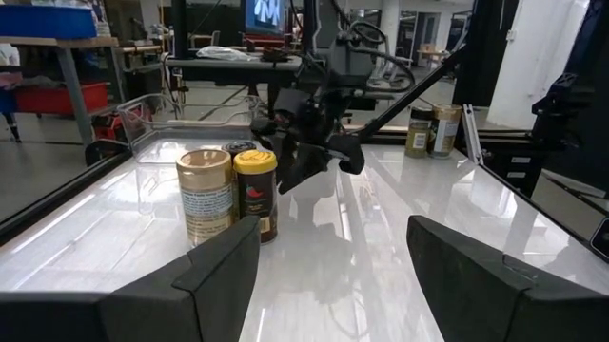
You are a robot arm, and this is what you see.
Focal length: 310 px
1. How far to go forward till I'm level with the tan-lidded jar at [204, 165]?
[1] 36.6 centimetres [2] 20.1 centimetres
2
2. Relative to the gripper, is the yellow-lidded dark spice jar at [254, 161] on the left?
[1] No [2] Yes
2
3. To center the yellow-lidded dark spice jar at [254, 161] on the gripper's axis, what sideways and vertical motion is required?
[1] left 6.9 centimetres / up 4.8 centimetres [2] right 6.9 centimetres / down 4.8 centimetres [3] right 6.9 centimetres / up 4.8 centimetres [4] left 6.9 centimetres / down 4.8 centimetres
4
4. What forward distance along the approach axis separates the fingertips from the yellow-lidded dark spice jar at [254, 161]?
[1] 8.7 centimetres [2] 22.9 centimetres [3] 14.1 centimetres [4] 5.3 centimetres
2
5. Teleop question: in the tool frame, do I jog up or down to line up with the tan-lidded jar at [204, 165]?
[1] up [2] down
2
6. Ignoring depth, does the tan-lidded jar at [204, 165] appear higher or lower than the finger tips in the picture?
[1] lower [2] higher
2
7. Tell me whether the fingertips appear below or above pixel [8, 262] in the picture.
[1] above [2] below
1
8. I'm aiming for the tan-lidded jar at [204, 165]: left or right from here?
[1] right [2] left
2
